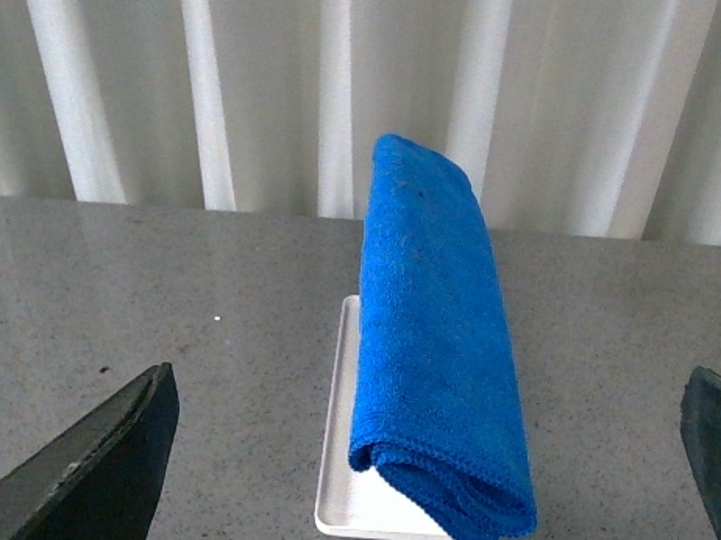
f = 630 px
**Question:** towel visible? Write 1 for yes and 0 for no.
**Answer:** 1

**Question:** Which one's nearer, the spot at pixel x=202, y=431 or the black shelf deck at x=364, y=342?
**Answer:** Black shelf deck not visible.

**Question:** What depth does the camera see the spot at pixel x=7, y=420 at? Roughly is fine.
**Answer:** Approximately 0.46m.

